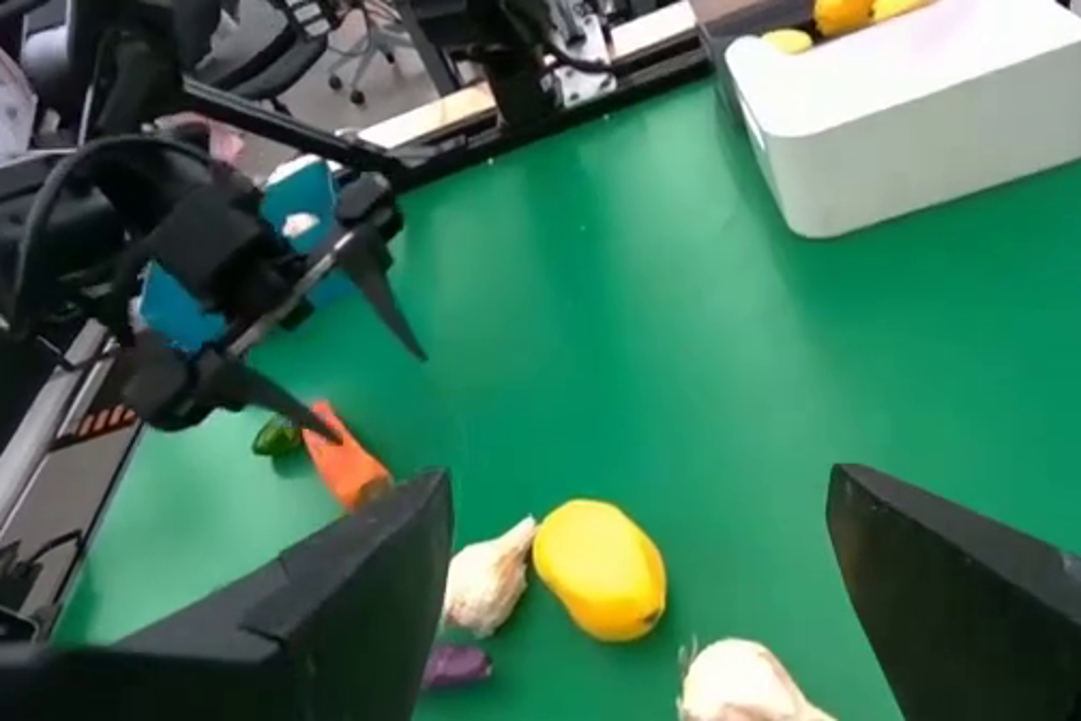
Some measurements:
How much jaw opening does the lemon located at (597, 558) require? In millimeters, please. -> 45 mm
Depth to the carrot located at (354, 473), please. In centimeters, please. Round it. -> 41 cm
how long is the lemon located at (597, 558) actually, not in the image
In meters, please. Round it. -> 0.07 m
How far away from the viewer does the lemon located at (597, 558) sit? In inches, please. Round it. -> 12 in
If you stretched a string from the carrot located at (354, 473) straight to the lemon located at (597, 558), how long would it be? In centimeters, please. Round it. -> 18 cm
